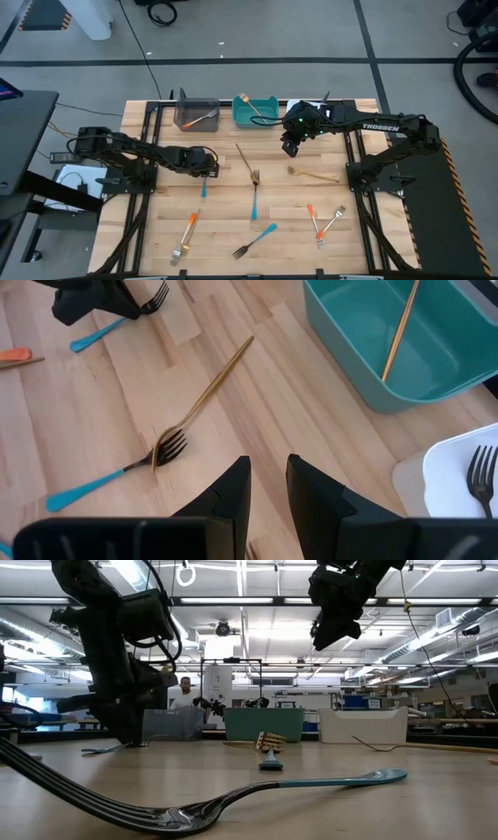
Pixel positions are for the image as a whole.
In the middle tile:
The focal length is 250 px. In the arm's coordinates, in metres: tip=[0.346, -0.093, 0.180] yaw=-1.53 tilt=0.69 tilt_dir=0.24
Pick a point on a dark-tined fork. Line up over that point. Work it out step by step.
Dark-tined fork: pixel (482, 482)
Where the gripper would land: (282, 487)
Gap right in the picture ≈ 0.199 m
Gap up in the picture ≈ 0.003 m
Picture right, in the arm's axes = (cos(yaw), sin(yaw)) = (cos(-1.53), sin(-1.53)) = (0.041, -0.999)
Picture up, in the arm's axes = (-sin(yaw), cos(yaw)) = (0.999, 0.041)
Move = gap right × picture right + gap up × picture up = 0.199 × (0.041, -0.999) + 0.003 × (0.999, 0.041) = (0.011, -0.199) m
Goal = tip + move = (0.346, -0.093) + (0.011, -0.199) = (0.357, -0.292) m
Distance to move = √(0.011² + (-0.199)²) = 0.199 m
Lined up before the move (within 0.02 m)? 0.199 ≥ 0.02, so no
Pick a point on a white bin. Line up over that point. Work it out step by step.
White bin: pixel (459, 484)
Where the gripper would land: (282, 487)
Gap right in the picture ≈ 0.180 m
Gap up in the picture ≈ 0.002 m
Picture right, in the arm's axes = (cos(yaw), sin(yaw)) = (cos(-1.53), sin(-1.53)) = (0.041, -0.999)
Picture up, in the arm's axes = (-sin(yaw), cos(yaw)) = (0.999, 0.041)
Move = gap right × picture right + gap up × picture up = 0.180 × (0.041, -0.999) + 0.002 × (0.999, 0.041) = (0.009, -0.180) m
Goal = tip + move = (0.346, -0.093) + (0.009, -0.180) = (0.355, -0.273) m
Distance to move = √(0.009² + (-0.180)²) = 0.180 m
Lined up before the move (within 0.02 m)? 0.180 ≥ 0.02, so no
